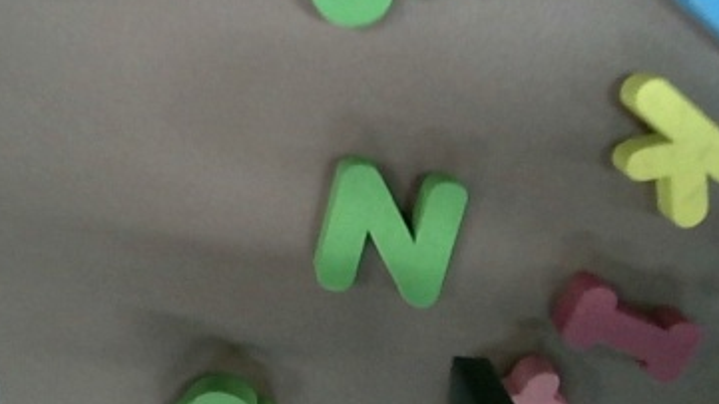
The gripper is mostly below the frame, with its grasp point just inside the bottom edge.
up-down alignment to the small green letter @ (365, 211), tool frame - 4 cm up
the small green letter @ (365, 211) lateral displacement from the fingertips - 3 cm to the right
